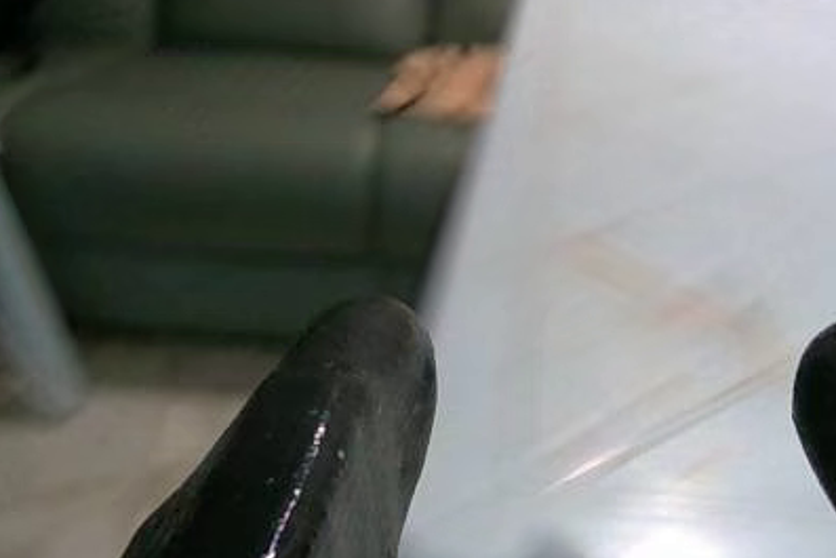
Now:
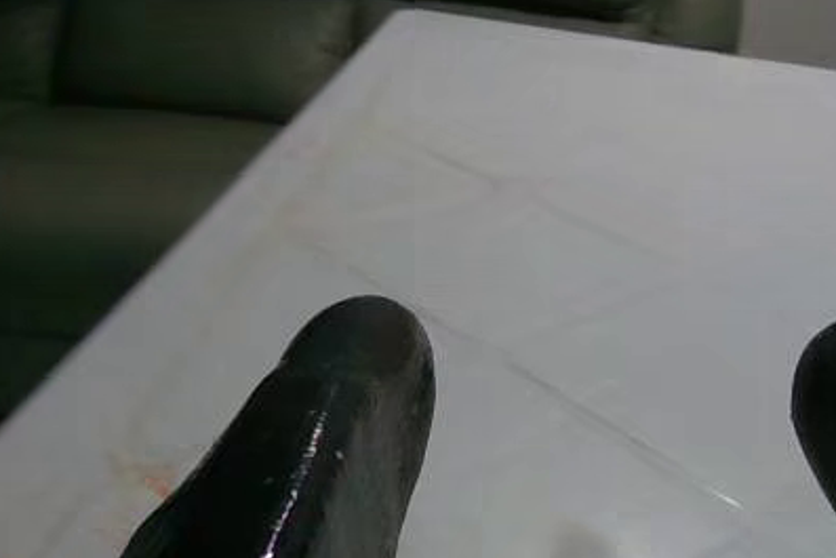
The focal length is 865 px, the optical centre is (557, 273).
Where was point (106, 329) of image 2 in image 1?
[492, 172]
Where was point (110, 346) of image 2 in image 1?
[504, 181]
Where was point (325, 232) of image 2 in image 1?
[592, 114]
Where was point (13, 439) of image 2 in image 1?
[490, 229]
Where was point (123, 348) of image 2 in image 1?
[513, 182]
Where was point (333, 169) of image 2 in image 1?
[567, 72]
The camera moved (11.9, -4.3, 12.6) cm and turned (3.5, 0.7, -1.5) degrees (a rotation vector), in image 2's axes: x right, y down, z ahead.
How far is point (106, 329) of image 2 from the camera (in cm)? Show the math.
In image 1: (492, 172)
Lens distortion: small
Corrected for the turn = (492, 172) rotated by (-3.5, -0.7, 1.5) degrees = (484, 223)
Disparity in x = 484 - 106 = 378 px
Pixels from centre = 484 - 557 = -73 px
Depth = (focal length * move right - pixels from centre * move ahead) / disparity = (865 * 11.9 - (-73) * 12.6) / 378 = (10293.5 - (-919.8)) / 378 = 11213.3 / 378 = 29.7 cm
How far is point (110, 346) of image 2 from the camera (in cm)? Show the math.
In image 1: (504, 181)
Lens distortion: small
Corrected for the turn = (504, 181) rotated by (-3.5, -0.7, 1.5) degrees = (495, 233)
Disparity in x = 495 - 110 = 385 px
Pixels from centre = 495 - 557 = -62 px
Depth = (focal length * move right - pixels from centre * move ahead) / disparity = (865 * 11.9 - (-62) * 12.6) / 385 = (10293.5 - (-781.2)) / 385 = 11074.7 / 385 = 28.8 cm
